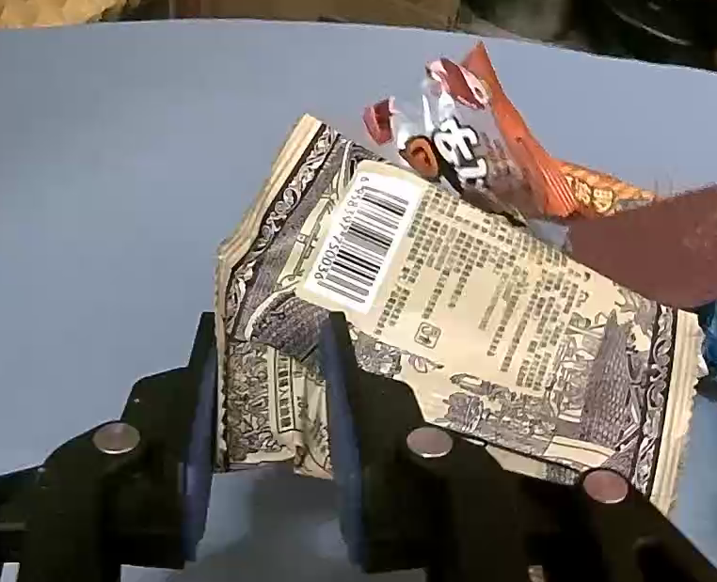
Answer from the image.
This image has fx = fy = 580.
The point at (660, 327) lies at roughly 0.14 metres from the camera.
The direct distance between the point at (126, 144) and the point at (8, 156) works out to 0.06 metres.
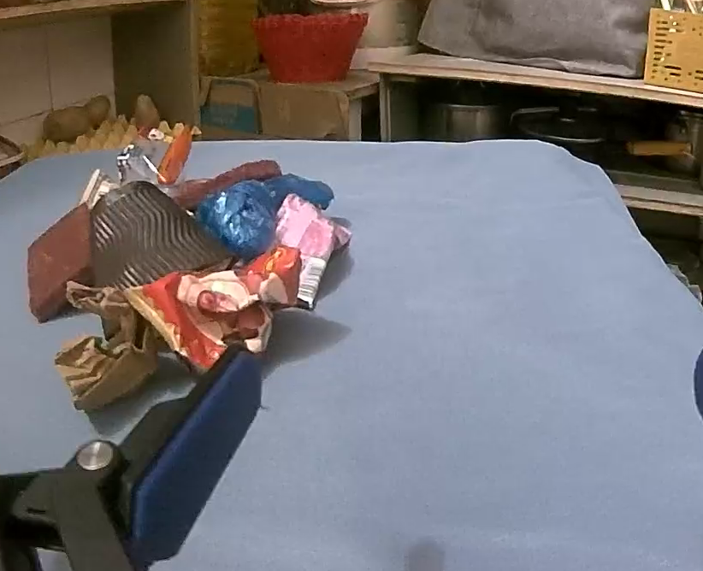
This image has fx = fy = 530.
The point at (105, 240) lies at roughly 0.28 metres from the camera.
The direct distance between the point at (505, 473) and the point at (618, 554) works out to 0.06 metres.
